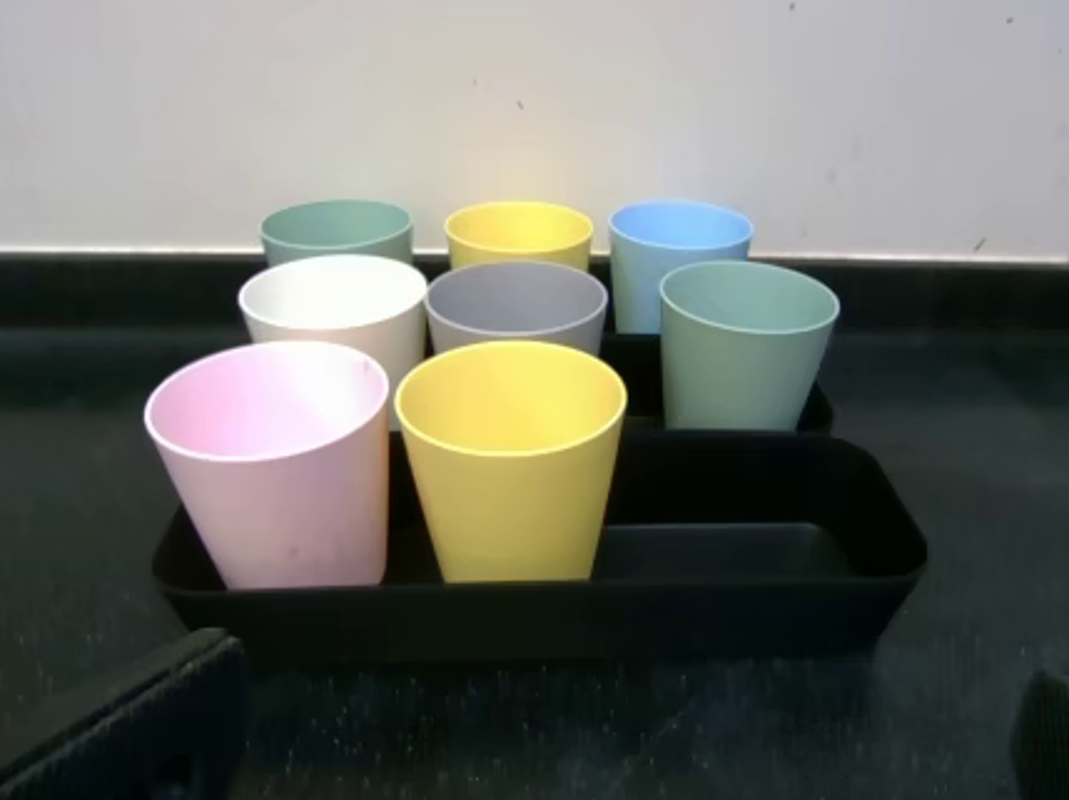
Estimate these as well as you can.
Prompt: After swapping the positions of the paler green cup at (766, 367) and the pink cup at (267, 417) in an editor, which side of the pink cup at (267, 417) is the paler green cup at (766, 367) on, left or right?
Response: left

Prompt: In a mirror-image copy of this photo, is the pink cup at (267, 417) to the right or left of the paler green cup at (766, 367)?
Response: right

